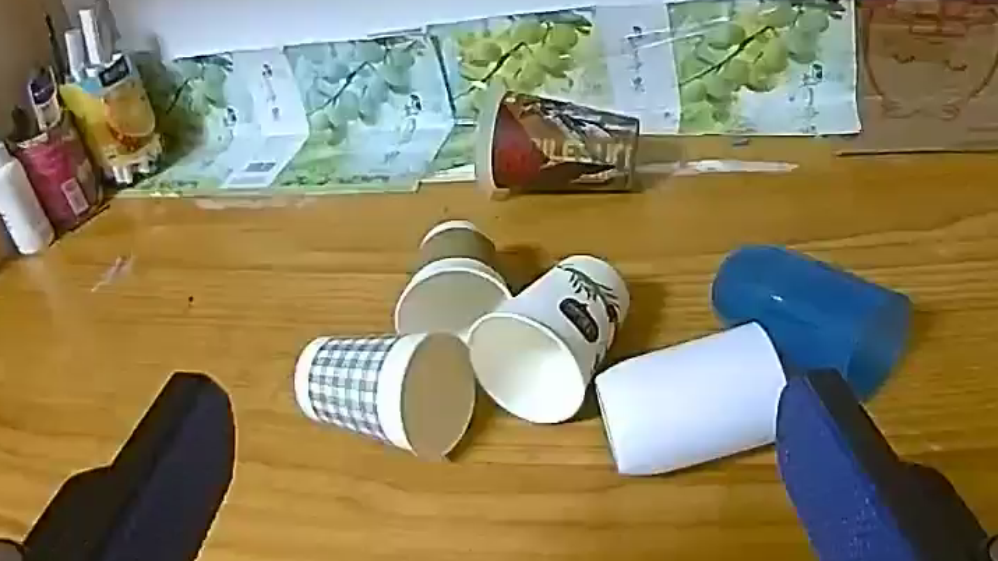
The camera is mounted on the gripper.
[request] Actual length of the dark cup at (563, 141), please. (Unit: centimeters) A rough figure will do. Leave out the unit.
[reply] 11
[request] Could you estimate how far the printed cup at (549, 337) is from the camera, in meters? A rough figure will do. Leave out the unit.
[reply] 0.43
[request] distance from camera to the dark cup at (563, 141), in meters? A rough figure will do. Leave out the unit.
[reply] 0.62
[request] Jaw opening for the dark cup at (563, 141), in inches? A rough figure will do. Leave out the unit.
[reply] 3
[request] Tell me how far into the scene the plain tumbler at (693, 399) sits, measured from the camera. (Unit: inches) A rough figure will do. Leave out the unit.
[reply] 16
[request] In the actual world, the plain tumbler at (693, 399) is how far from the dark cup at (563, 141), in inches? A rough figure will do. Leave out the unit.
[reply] 10
